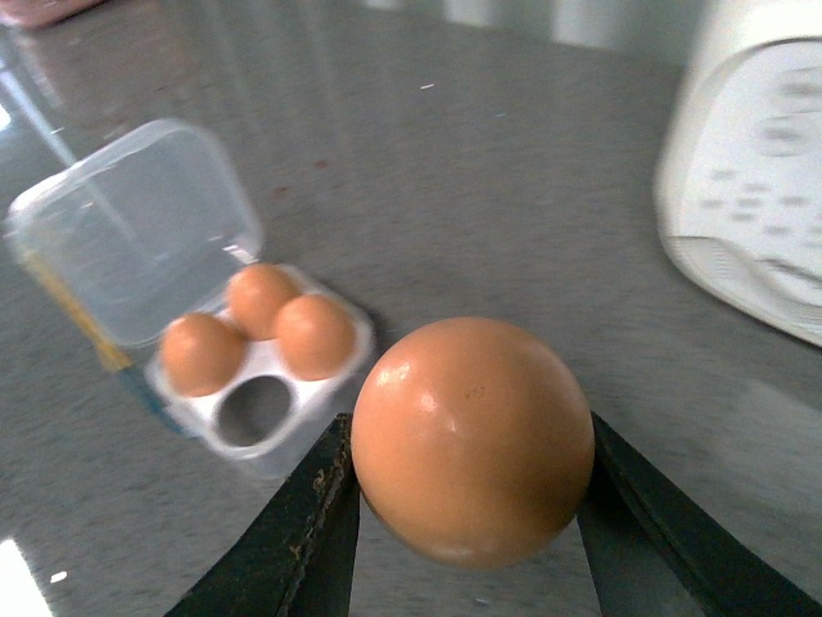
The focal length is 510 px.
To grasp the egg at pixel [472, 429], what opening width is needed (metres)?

The span of the egg at pixel [472, 429] from edge to edge is 0.039 m.

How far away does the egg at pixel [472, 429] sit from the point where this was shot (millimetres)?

In camera coordinates, the egg at pixel [472, 429] has a depth of 76 mm.

